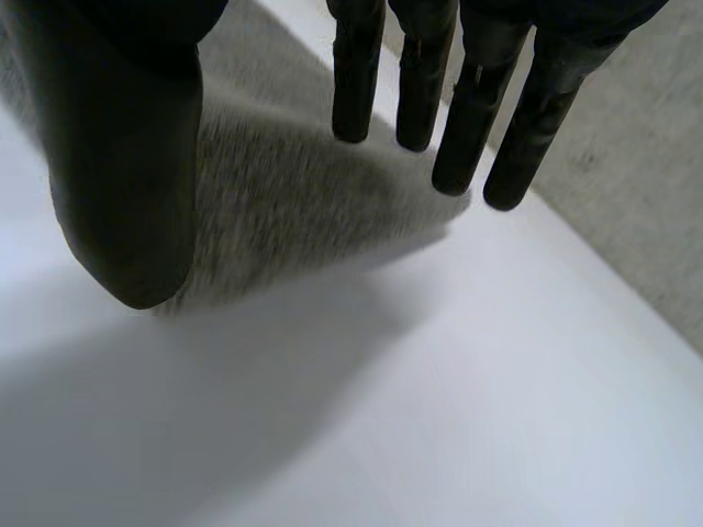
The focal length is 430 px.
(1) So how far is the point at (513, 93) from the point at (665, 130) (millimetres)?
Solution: approx. 185 mm
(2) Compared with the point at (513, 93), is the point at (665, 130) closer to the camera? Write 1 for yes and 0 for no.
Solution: 1
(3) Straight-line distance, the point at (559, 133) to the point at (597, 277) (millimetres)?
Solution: approx. 199 mm
